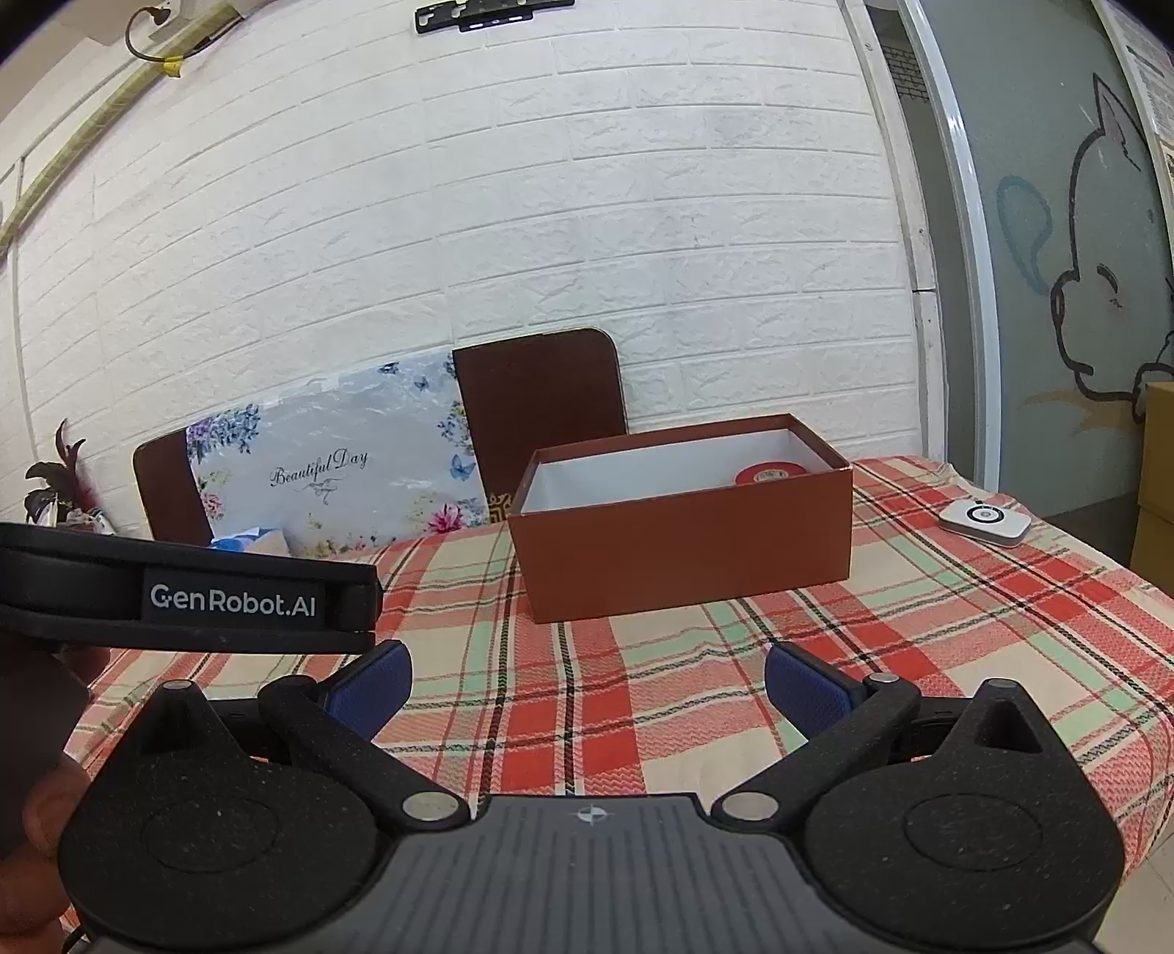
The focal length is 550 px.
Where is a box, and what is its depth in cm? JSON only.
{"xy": [633, 521], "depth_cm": 43.0}
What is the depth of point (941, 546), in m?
0.449
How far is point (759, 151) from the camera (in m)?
0.635
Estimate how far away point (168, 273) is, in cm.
63.0
